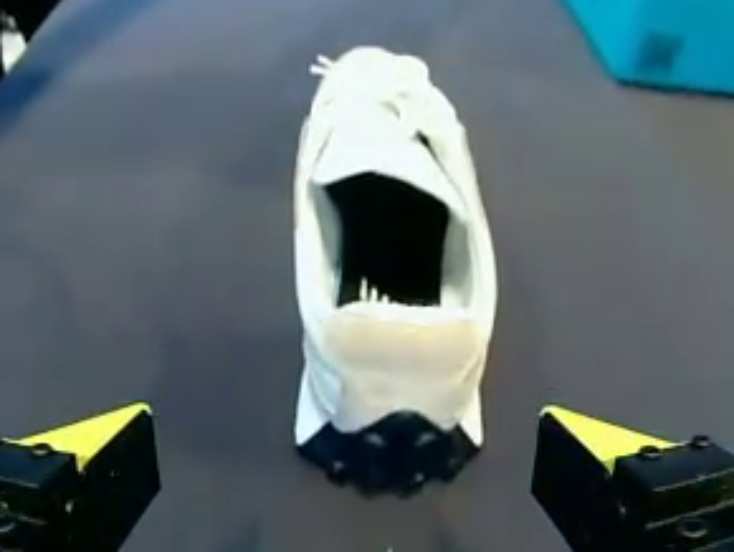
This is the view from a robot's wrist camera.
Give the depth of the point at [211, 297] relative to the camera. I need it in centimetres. It's about 31.5 centimetres away.
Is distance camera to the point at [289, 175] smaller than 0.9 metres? yes
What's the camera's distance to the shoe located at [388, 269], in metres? 0.279 metres, roughly.
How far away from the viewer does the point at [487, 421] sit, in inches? Looks like 10.8 inches.
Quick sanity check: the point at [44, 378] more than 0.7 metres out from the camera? no
